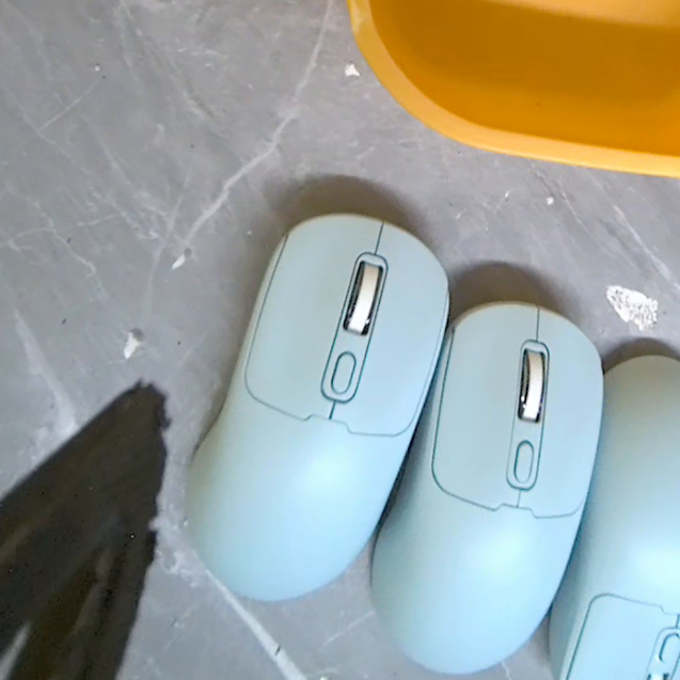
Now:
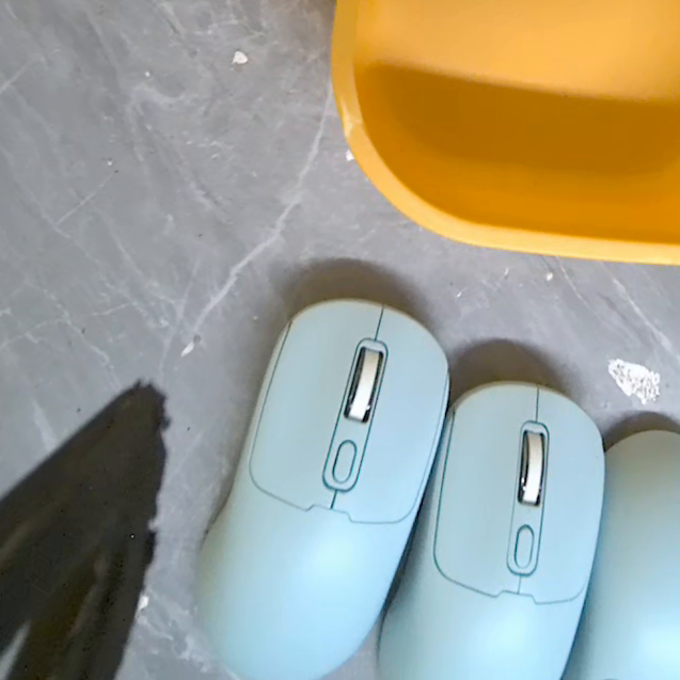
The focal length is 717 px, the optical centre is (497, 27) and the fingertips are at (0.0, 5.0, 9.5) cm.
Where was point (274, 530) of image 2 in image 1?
[269, 440]
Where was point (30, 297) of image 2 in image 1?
[12, 204]
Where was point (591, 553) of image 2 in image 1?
[590, 471]
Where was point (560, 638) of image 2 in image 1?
[558, 553]
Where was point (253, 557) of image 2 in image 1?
[247, 467]
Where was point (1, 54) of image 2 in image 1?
out of view
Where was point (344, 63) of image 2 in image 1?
out of view
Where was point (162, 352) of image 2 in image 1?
[152, 265]
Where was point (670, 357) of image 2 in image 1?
[668, 284]
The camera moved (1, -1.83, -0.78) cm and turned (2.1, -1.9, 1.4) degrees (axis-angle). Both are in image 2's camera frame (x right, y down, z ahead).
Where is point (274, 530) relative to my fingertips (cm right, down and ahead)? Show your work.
Match in image 1: (269, 440)
Lens distortion: small, but non-square pixels can throw off triangulation
Estimated depth ≈ 20.3 cm
Right of the camera ≈ -6.4 cm
Down from the camera ≈ 13.4 cm
Offset = (right, down, depth) - fingertips = (-6.4, 13.4, 20.3) - (0.0, 5.0, 9.5) = (-6.4, 8.4, 10.8) cm
Between the fingers? no
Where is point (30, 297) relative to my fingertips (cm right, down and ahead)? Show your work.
Match in image 1: (12, 204)
Lens distortion: small, but non-square pixels can throw off triangulation
Estimated depth ≈ 22.5 cm
Right of the camera ≈ -14.7 cm
Down from the camera ≈ 7.9 cm
Offset = (right, down, depth) - fingertips = (-14.7, 7.9, 22.5) - (0.0, 5.0, 9.5) = (-14.7, 2.9, 13.0) cm
Between the fingers? no
